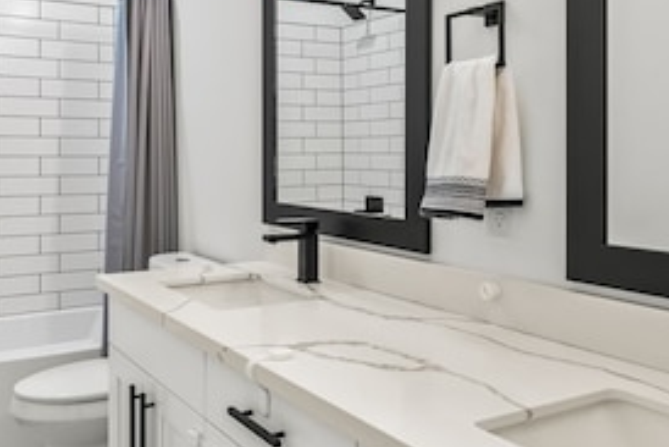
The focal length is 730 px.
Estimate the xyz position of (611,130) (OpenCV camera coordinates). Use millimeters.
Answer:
(491, -171, 1321)

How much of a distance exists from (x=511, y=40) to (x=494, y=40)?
45mm

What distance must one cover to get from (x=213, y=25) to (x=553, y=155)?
165cm

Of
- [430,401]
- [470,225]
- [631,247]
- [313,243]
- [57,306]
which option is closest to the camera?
[430,401]

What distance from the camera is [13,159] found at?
11.1 ft

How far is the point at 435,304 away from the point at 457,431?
2.45ft

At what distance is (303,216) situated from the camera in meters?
2.20

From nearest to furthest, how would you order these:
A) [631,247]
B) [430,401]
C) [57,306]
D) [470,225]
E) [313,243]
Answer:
[430,401]
[631,247]
[470,225]
[313,243]
[57,306]

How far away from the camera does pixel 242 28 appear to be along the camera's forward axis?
248 centimetres

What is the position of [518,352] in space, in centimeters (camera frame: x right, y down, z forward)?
(32, 22, 134)

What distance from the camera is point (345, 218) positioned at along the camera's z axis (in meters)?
2.02

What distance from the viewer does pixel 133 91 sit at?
9.80 ft

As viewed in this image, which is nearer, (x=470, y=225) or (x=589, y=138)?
(x=589, y=138)

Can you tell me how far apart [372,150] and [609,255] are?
2.45 ft

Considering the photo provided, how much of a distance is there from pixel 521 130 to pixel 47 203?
267 centimetres

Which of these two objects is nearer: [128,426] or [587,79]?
[587,79]

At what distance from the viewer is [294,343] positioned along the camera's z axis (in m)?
1.39

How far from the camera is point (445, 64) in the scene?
1.65m

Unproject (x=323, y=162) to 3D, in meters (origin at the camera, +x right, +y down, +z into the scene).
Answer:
(-0.04, -0.18, 2.10)

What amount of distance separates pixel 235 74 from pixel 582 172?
1.50 m

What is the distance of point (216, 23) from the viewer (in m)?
2.67

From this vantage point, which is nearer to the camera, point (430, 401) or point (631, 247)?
point (430, 401)

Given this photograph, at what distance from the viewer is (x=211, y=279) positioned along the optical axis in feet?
6.79
